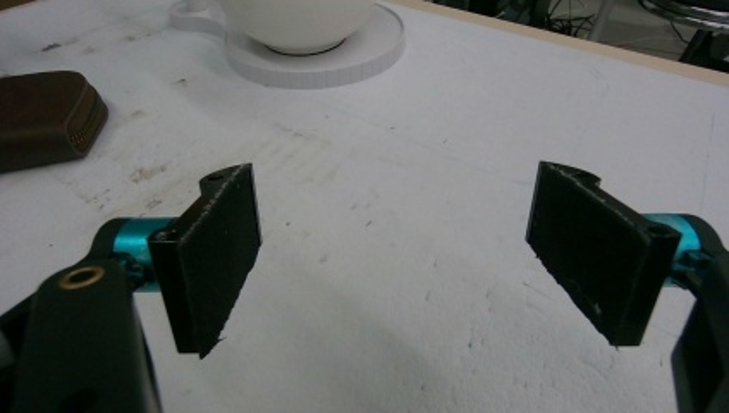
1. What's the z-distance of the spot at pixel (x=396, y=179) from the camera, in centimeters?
22.7 cm.
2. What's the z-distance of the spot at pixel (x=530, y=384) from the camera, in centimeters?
14.7 cm.
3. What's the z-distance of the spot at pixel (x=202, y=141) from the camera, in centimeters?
25.6 cm.
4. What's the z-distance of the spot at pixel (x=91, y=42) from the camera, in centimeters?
37.1 cm.
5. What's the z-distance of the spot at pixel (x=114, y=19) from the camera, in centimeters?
40.9 cm.
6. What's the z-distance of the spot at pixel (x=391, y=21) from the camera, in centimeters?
35.5 cm.
